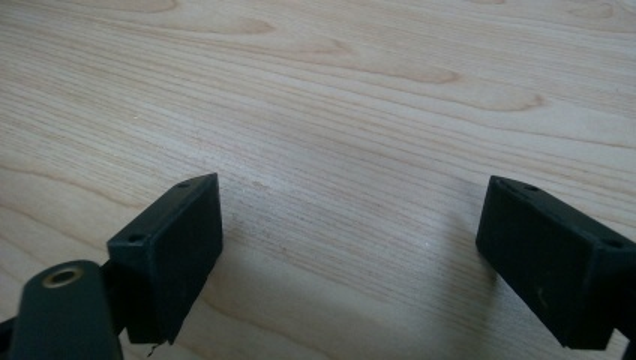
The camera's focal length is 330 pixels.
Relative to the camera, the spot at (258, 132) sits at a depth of 12.1 cm.
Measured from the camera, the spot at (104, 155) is 11.7 cm away.
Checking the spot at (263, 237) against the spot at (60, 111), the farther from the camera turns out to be the spot at (60, 111).
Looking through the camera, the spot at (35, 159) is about 11.7 cm away.
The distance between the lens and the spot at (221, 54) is 14.0 cm.
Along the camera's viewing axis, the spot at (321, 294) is 9.4 cm out.
